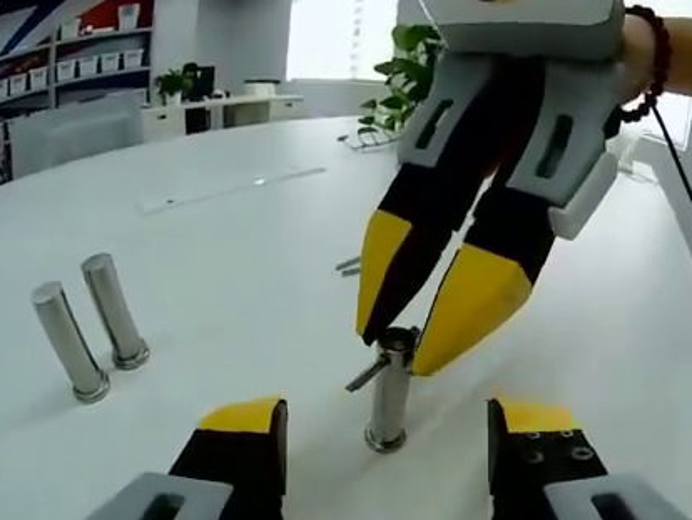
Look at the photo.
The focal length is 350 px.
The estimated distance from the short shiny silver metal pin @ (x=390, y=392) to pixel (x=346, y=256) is 18.7 cm.
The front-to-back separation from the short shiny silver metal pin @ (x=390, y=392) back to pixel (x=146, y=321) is 8.9 cm.
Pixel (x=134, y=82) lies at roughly 382.6 cm from the camera.
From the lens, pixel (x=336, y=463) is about 13.6 cm away.
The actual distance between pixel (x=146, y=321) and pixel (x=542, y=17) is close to 26.5 cm.
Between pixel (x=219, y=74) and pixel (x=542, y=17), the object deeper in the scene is pixel (x=219, y=74).
